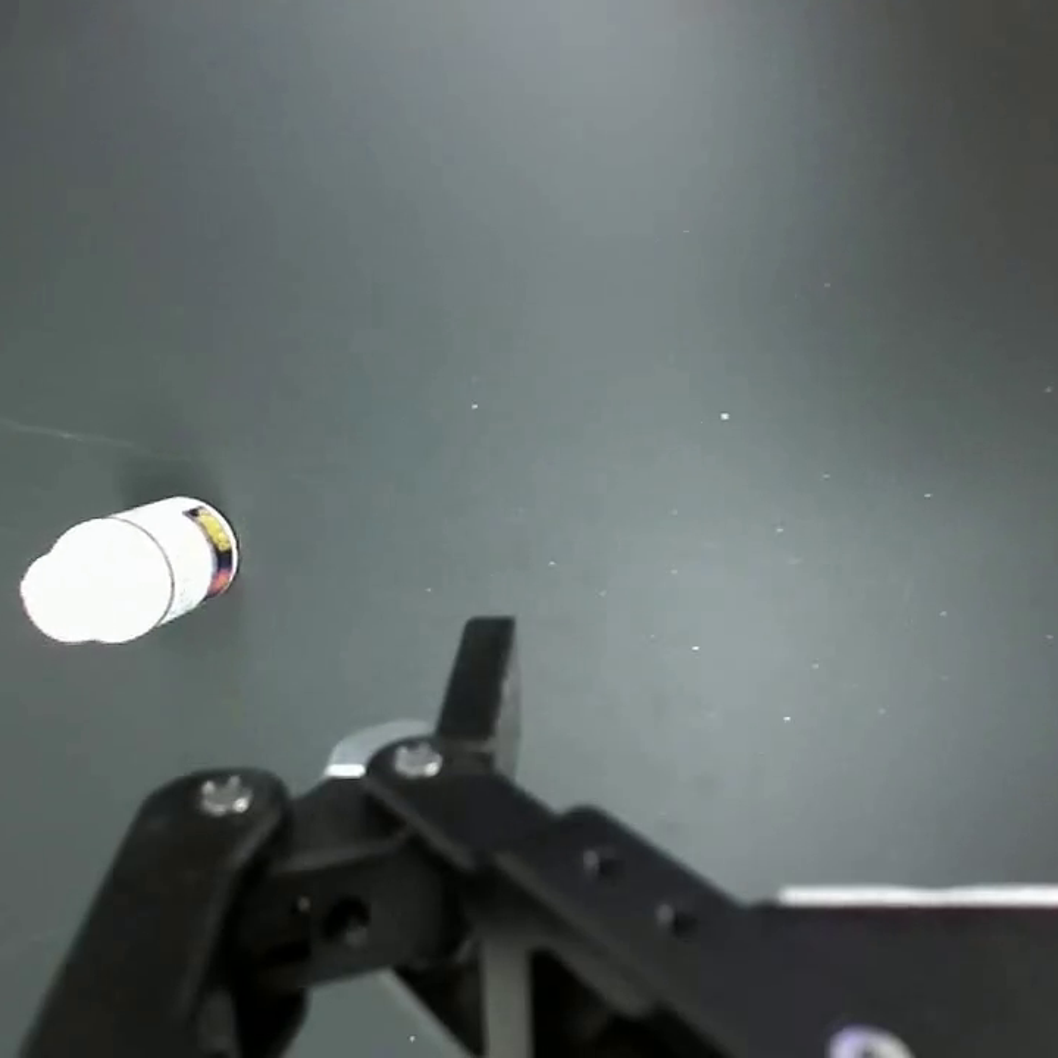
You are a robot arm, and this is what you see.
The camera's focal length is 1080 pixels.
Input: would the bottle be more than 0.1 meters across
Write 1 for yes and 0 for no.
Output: 0
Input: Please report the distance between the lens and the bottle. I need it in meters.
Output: Around 0.482 meters.
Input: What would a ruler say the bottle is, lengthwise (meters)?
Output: Around 0.107 meters.
